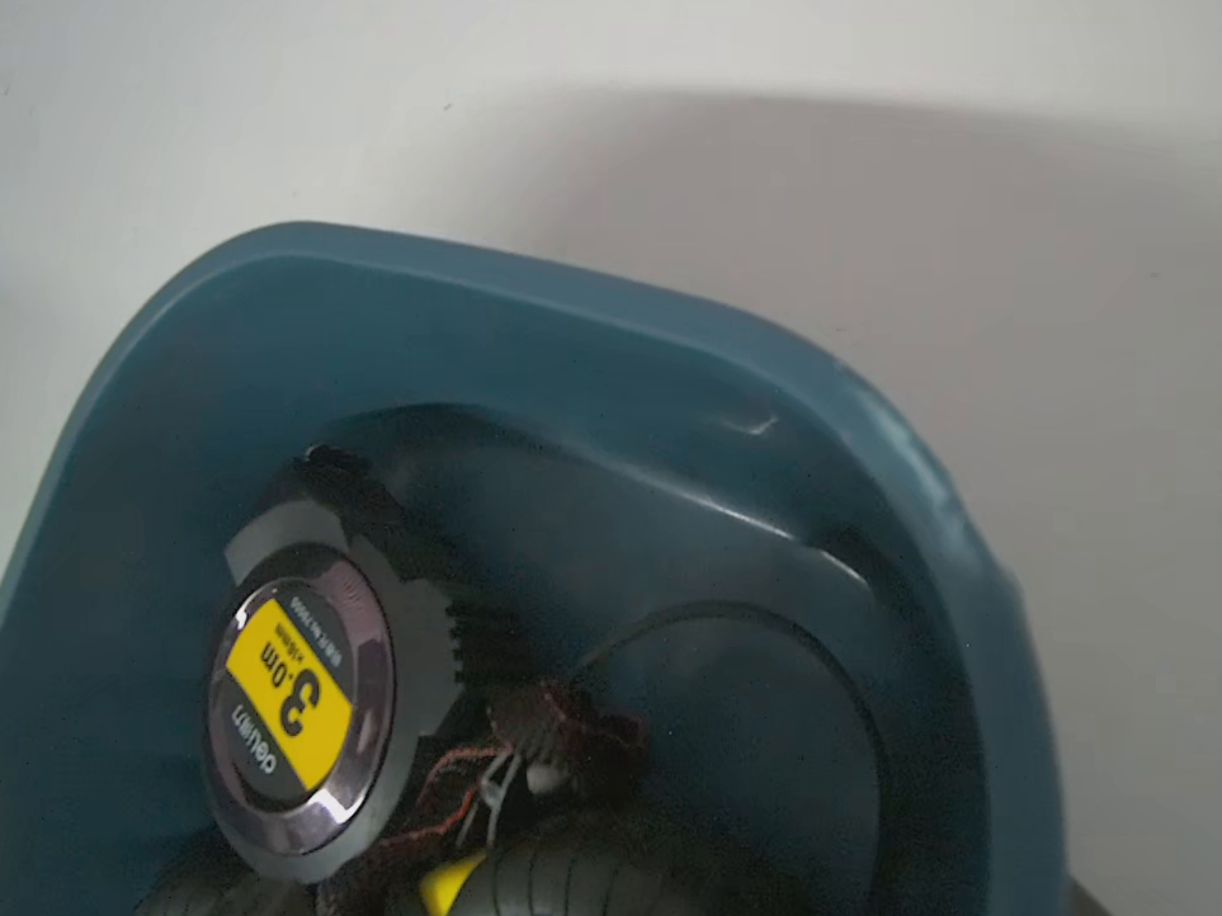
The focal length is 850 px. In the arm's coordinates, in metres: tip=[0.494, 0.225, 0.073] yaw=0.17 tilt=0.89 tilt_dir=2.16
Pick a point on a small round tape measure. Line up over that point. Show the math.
Small round tape measure: pixel (300, 698)
Spot straight below the gripper: (743, 826)
Gap right in the picture ≈ -0.058 m
Gap up in the picture ≈ 0.019 m
Picture right, in the arm's axes = (cos(yaw), sin(yaw)) = (cos(0.17), sin(0.17)) = (0.986, 0.169)
Picture up, in the arm's axes = (-sin(yaw), cos(yaw)) = (-0.169, 0.986)
Move = gap right × picture right + gap up × picture up = -0.058 × (0.986, 0.169) + 0.019 × (-0.169, 0.986) = (-0.060, 0.009) m
Goal = tip + move = (0.494, 0.225) + (-0.060, 0.009) = (0.434, 0.234) m
Length of the move = √((-0.060)² + 0.009²) = 0.061 m
Lined up already (within 0.02 m)? 0.061 ≥ 0.02, so no
